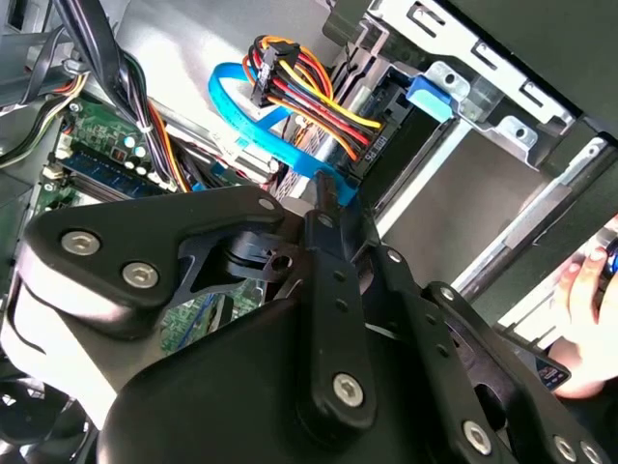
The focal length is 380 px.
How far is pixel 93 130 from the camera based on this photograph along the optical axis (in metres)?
0.281

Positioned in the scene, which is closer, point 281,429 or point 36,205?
point 281,429

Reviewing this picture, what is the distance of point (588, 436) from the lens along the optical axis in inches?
3.42

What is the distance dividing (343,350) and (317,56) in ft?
0.822

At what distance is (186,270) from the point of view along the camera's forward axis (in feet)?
0.310

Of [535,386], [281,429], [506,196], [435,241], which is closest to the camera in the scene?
[281,429]

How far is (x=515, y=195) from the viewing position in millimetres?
179

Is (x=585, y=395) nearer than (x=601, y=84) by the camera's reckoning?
No

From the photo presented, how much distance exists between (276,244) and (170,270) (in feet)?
0.136

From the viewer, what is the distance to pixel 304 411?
63 millimetres

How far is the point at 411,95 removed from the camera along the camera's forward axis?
0.133m

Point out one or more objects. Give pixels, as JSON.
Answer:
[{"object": "flat blue ribbon-like data cable", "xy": [239, 122]}]

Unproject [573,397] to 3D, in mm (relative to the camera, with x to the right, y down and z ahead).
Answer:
(340, 216, 485)

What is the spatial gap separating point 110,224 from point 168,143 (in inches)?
6.68

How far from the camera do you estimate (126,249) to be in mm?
75

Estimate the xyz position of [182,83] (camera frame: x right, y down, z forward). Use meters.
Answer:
(-0.093, -0.108, 0.282)

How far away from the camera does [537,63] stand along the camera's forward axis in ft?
0.385

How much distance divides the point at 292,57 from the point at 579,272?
14.08 inches
